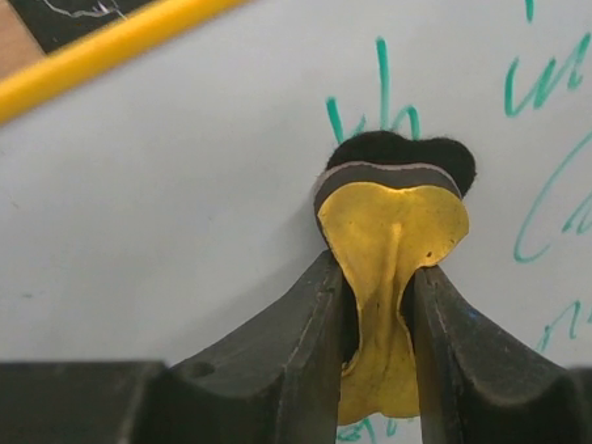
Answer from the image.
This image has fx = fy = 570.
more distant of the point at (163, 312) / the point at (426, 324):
The point at (163, 312).
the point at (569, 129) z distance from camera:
5.7 in.
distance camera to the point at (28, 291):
5.7 in.
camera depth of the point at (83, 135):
4.8 in.
